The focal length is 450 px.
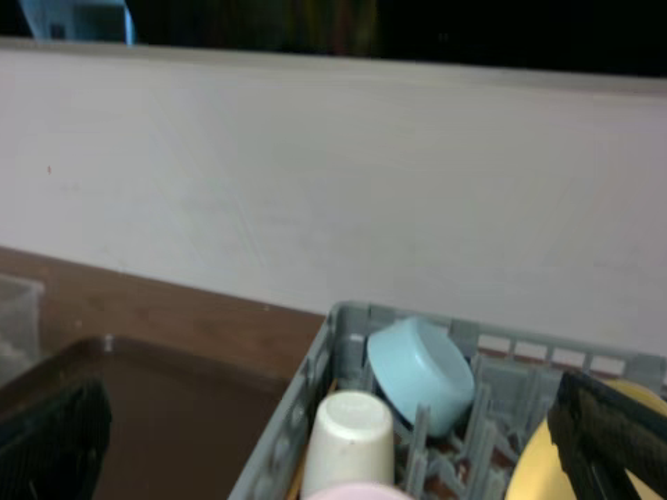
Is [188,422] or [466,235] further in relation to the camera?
[466,235]

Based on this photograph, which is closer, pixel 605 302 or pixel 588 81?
pixel 588 81

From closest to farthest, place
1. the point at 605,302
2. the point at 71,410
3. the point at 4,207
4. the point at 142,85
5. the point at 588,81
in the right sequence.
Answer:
the point at 71,410, the point at 588,81, the point at 605,302, the point at 142,85, the point at 4,207

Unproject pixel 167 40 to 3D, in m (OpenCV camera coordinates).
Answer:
(-0.257, -0.324, 0.687)

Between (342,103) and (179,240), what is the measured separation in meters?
0.35

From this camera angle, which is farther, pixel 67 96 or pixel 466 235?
pixel 67 96

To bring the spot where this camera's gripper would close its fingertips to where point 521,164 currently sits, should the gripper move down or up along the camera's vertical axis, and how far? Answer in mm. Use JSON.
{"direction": "up", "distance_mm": 143}

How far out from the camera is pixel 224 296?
0.73m

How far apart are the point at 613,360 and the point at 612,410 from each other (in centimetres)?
48.8

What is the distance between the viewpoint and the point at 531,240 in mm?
598

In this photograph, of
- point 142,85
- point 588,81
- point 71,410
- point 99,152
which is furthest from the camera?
point 99,152

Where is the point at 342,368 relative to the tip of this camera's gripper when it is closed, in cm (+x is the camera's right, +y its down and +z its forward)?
(1.3, 10.7, 44.4)

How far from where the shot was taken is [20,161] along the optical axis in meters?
0.78

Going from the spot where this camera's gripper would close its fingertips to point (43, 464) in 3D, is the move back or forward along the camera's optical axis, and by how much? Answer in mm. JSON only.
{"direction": "back", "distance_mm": 19}

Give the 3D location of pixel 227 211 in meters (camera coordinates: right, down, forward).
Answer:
(-0.166, -0.060, 0.699)

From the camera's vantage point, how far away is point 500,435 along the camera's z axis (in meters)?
0.46

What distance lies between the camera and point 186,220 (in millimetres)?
723

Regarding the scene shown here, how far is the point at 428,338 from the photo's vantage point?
44.1 cm

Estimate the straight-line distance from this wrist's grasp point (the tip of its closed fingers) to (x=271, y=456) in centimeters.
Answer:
25.4

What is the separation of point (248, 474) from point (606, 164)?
531mm

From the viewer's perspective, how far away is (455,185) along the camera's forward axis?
603 mm

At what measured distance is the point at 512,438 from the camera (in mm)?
466

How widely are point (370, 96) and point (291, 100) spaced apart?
11.2cm

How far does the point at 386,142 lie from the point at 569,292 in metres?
0.31

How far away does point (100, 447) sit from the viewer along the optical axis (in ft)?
0.31

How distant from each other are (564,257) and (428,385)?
311 mm

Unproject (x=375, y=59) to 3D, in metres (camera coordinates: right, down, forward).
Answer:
(0.057, -0.260, 0.613)
